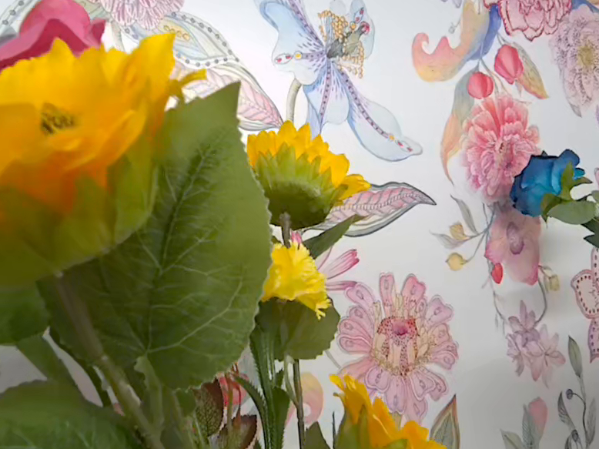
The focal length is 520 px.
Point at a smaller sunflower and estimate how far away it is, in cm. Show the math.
Pixel: (306, 179)
Endpoints: (287, 122), (326, 216)
Span in the image = sqrt((326 - 287)^2 + (216 - 122)^2) = 102 px
Physical span: about 6.5 cm
Depth = focal length * physical span / span in the image = 520 * 6.5 / 102 = 33.1 cm
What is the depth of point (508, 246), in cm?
60.5
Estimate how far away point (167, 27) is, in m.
0.45
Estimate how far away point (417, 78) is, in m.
0.56
